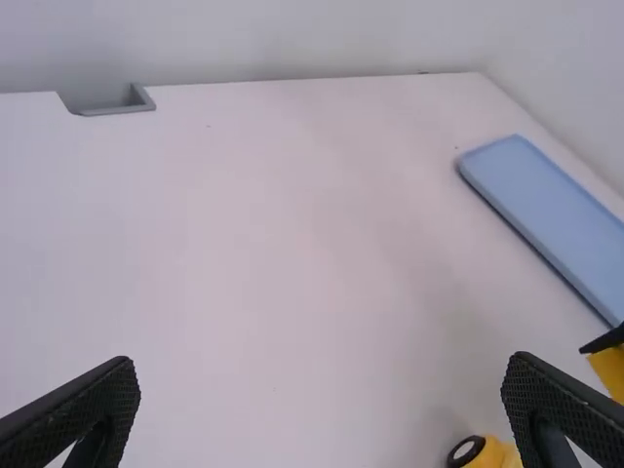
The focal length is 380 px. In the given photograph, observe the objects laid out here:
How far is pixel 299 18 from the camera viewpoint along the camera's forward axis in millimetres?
410

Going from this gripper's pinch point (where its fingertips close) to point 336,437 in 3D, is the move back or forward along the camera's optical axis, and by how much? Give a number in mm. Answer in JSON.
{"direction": "forward", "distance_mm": 129}

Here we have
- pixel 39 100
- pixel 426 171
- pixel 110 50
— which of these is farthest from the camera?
pixel 426 171

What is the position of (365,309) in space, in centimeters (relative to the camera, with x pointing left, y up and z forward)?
(-3.4, -5.5, 29.1)

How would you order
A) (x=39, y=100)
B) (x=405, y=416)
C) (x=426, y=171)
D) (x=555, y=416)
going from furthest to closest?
(x=426, y=171) > (x=39, y=100) > (x=405, y=416) > (x=555, y=416)

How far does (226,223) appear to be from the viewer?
0.283m

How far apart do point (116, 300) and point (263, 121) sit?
231 millimetres

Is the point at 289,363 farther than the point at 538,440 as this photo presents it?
Yes

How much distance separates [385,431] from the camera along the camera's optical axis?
0.239 meters

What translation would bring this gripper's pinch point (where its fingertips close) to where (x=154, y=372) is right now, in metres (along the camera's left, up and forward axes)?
(0.089, -0.038, 0.107)

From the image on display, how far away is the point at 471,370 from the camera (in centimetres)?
30.1

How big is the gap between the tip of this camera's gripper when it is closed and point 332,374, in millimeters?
162

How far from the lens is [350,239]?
1.086 ft

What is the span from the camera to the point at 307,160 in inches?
14.63

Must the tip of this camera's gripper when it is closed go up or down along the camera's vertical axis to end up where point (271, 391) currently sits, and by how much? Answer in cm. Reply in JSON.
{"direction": "down", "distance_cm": 5.6}

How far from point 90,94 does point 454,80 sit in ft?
2.082

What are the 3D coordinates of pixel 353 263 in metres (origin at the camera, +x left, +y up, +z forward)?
(-0.027, -0.021, 0.315)

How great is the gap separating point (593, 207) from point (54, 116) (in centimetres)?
72.5

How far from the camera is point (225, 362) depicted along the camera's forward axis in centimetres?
22.1

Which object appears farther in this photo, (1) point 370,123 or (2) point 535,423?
(1) point 370,123

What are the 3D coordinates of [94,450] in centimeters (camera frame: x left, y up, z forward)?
(4.8, -4.5, 8.0)

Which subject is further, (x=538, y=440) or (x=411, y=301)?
(x=411, y=301)

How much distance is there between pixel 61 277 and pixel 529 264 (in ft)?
1.475

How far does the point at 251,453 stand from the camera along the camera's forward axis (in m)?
0.199

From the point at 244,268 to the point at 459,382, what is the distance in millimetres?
184

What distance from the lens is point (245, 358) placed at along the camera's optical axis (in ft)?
0.748

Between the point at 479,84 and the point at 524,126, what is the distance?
12.8 centimetres
